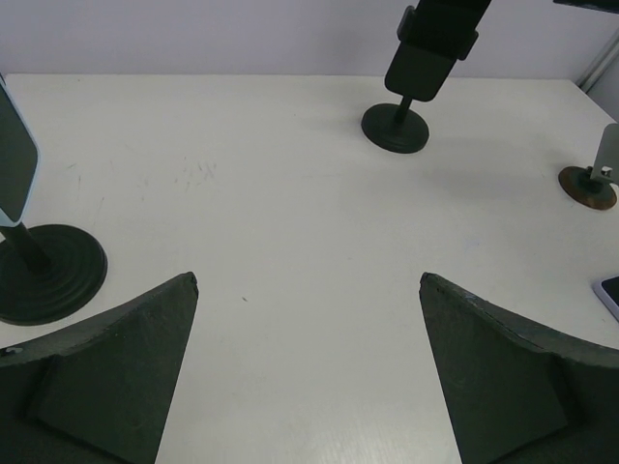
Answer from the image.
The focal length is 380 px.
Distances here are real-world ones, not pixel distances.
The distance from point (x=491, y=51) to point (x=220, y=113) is 555 mm.
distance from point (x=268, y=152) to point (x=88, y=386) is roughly 498 mm
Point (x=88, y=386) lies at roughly 78 mm from the camera.
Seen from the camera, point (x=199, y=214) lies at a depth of 466 mm.
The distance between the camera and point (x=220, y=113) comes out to 587 mm.
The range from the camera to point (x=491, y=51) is 747 mm.
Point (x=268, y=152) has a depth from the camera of 551 mm.
